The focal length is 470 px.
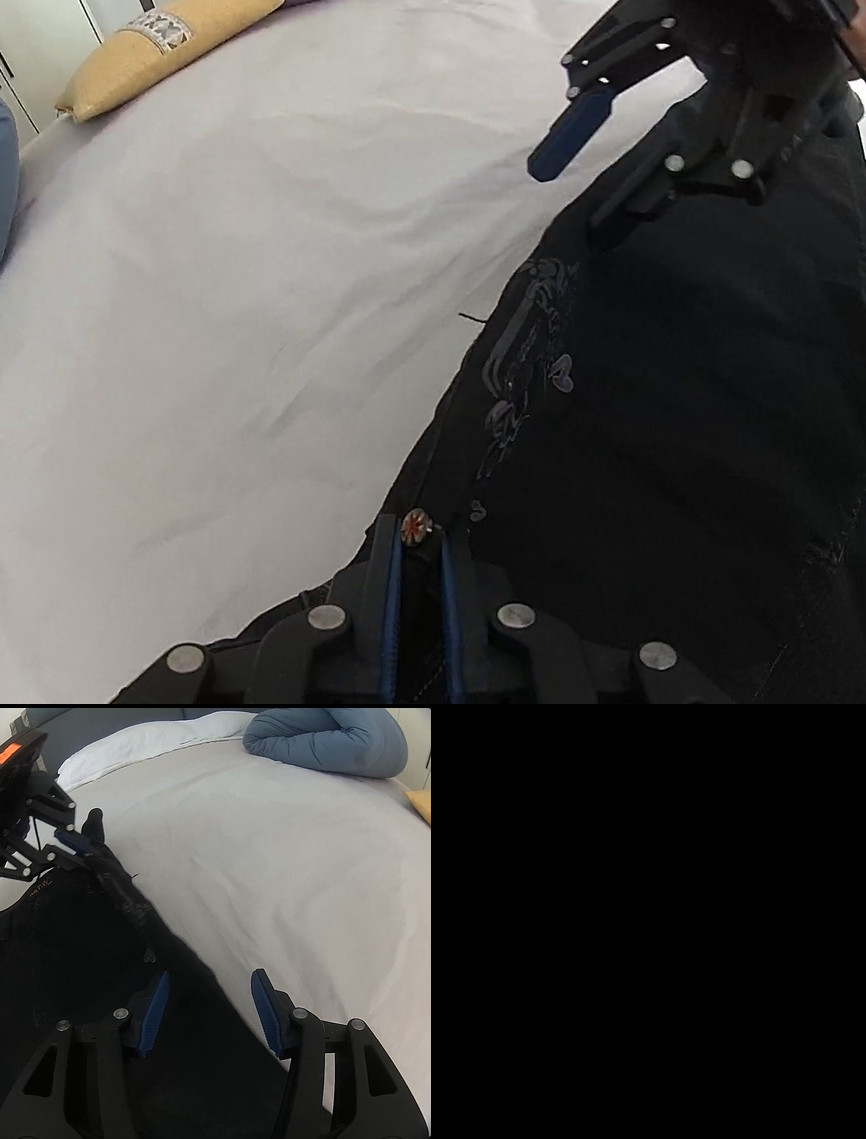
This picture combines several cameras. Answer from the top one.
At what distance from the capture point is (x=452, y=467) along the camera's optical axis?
11.8 centimetres

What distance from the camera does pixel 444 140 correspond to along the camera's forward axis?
1.097 feet

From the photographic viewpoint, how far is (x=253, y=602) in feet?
0.569

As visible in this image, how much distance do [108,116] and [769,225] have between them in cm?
91.6

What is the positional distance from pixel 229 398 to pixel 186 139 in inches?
14.47

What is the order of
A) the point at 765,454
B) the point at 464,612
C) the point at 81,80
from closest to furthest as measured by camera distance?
the point at 464,612, the point at 765,454, the point at 81,80

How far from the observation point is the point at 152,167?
40.4 centimetres

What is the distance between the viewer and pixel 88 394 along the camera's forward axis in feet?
0.818

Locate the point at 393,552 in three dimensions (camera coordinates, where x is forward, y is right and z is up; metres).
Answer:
(0.096, -0.009, -0.044)

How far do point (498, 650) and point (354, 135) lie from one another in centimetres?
37.4

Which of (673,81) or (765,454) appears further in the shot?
(673,81)

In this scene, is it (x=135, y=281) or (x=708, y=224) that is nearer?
(x=708, y=224)

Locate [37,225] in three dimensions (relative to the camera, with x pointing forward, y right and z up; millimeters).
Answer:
(421, -497, 178)

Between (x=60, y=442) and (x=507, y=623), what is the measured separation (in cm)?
30.6

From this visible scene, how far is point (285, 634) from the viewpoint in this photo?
0.065 m

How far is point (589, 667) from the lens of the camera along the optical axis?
6.1 centimetres

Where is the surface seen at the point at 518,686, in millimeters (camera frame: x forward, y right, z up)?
(60, 14, -53)

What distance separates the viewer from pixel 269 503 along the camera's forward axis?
7.81 inches

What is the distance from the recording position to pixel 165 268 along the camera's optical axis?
0.293 meters

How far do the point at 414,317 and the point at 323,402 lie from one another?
0.064m

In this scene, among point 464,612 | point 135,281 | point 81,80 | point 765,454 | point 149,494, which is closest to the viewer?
point 464,612

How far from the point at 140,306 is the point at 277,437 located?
0.160 metres

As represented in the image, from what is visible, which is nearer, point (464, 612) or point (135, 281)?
point (464, 612)
